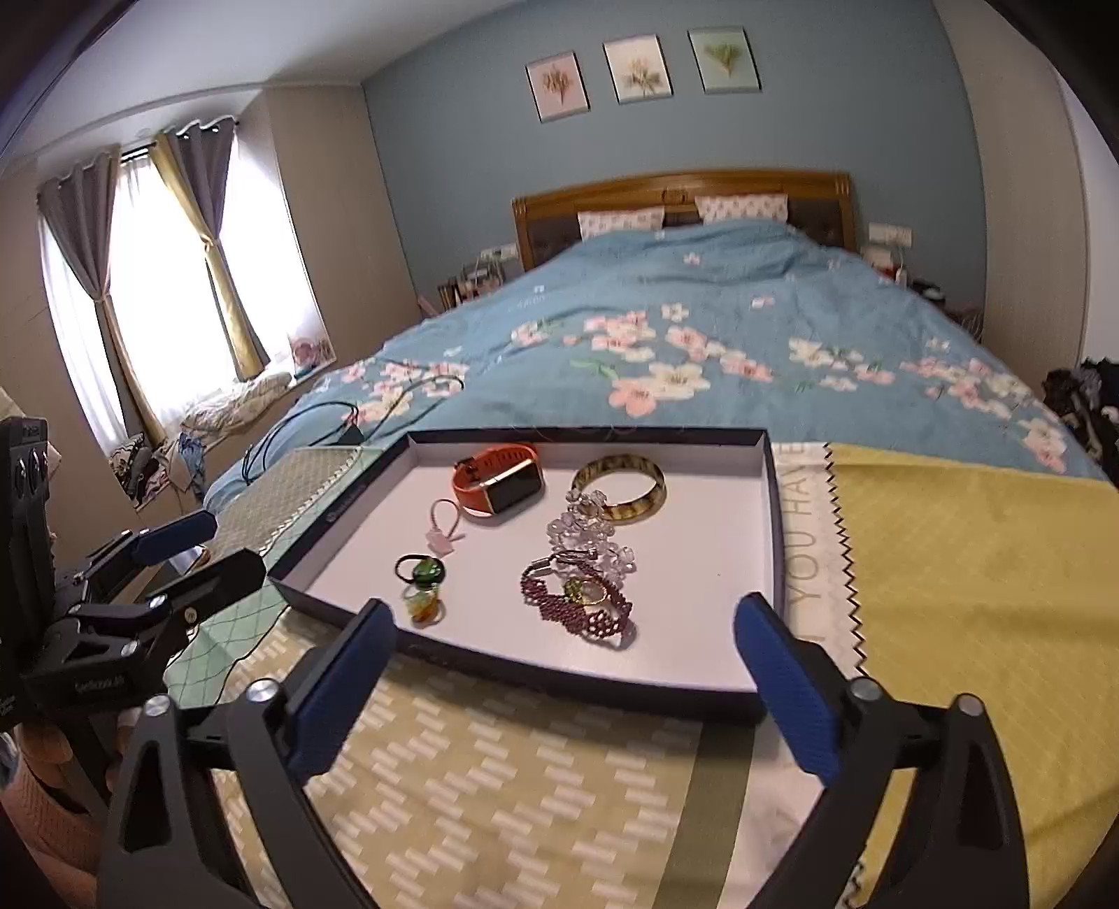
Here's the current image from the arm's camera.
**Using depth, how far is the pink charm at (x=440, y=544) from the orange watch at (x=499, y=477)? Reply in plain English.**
The estimated distance from the orange watch at (x=499, y=477) to the pink charm at (x=440, y=544) is 5.9 cm.

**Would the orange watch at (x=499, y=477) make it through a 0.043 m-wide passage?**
No

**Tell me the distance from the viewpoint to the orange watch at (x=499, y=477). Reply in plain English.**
The orange watch at (x=499, y=477) is at a depth of 28.5 cm.

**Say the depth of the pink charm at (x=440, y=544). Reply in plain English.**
Seen from the camera, the pink charm at (x=440, y=544) lies at a depth of 27.3 cm.

